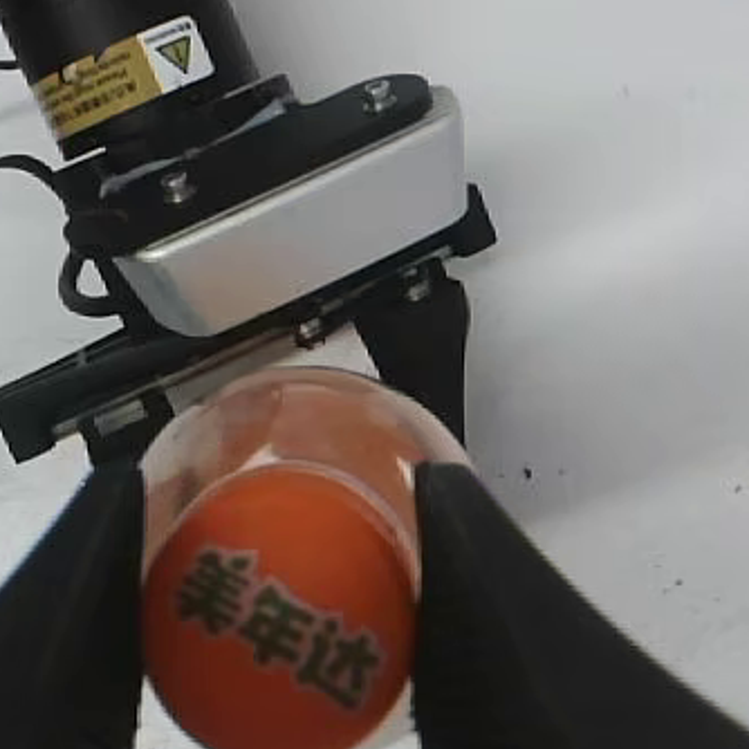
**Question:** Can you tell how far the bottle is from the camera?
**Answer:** 0.109 meters

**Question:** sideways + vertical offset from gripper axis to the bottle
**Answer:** 0.000 meters left / 0.010 meters up

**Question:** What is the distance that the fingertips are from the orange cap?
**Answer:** 0.014 meters

